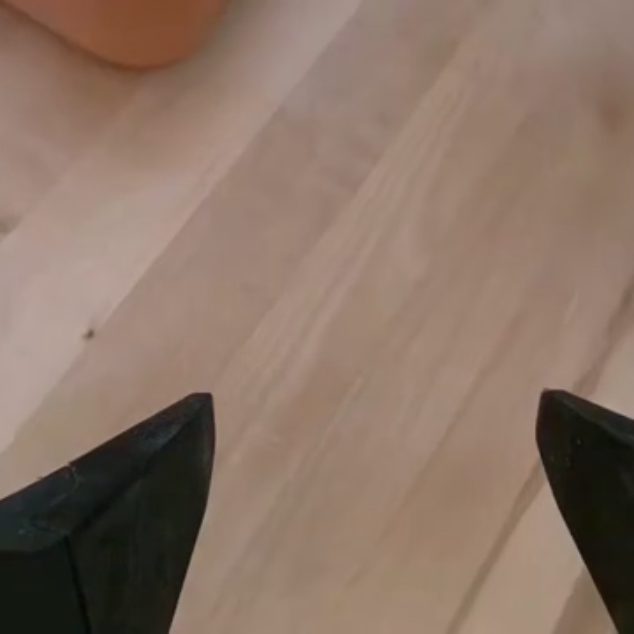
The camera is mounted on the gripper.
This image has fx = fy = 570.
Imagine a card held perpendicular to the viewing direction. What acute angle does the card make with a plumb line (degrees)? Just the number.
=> 73
